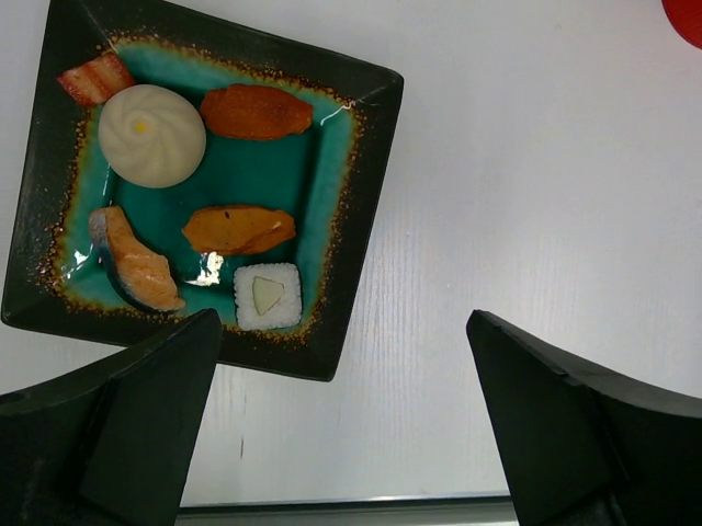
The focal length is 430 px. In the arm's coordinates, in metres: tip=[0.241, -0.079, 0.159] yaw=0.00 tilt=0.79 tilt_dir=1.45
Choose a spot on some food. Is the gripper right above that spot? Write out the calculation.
Food: at (237, 112)
Spot straight below the gripper: (322, 279)
Gap right in the image ≈ -0.053 m
Gap up in the image ≈ 0.102 m
Image right, in the arm's axes = (cos(yaw), sin(yaw)) = (cos(0.00), sin(0.00)) = (1.000, 0.000)
Image up, in the arm's axes = (-sin(yaw), cos(yaw)) = (0.000, 1.000)
Move = gap right · image right + gap up · image up = -0.053 · (1.000, 0.000) + 0.102 · (0.000, 1.000) = (-0.053, 0.102) m
New position = tip + move = (0.241, -0.079) + (-0.053, 0.102) = (0.188, 0.023) m
Length of the move = √((-0.053)² + 0.102²) = 0.115 m
Lined up (within 0.02 m)? 0.115 ≥ 0.02, so no
